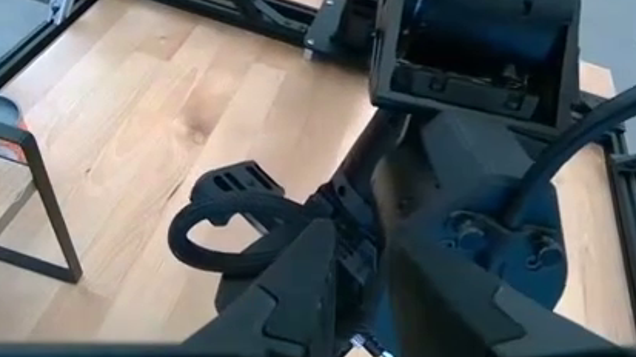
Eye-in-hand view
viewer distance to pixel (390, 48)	7.4 inches
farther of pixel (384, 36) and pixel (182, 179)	pixel (182, 179)
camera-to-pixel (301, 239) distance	3.8 inches
